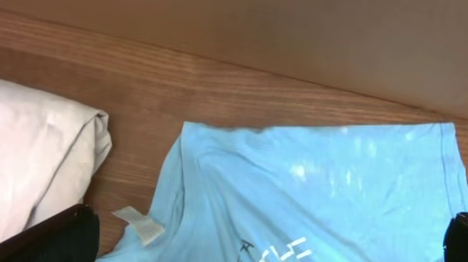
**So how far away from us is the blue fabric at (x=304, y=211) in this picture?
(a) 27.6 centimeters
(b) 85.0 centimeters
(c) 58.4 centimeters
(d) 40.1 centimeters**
d

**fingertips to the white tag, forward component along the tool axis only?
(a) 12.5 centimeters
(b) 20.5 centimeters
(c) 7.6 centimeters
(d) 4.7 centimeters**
b

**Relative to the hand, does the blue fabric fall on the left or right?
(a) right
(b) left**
a

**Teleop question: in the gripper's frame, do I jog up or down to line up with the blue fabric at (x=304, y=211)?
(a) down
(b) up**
a

